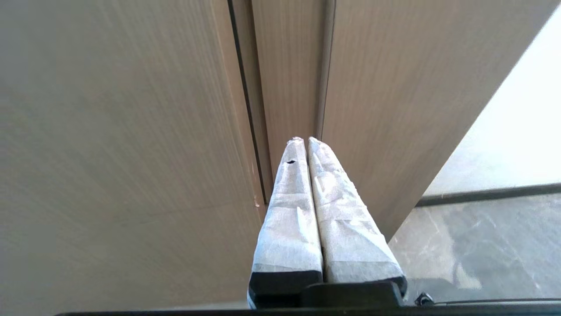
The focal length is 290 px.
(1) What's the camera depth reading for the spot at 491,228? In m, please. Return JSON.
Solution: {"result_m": 0.778}
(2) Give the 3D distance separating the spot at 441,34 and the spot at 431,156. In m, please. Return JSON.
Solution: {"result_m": 0.182}
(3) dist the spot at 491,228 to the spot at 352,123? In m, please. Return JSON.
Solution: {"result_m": 0.721}
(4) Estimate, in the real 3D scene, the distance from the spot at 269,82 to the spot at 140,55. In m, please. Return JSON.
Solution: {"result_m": 0.111}
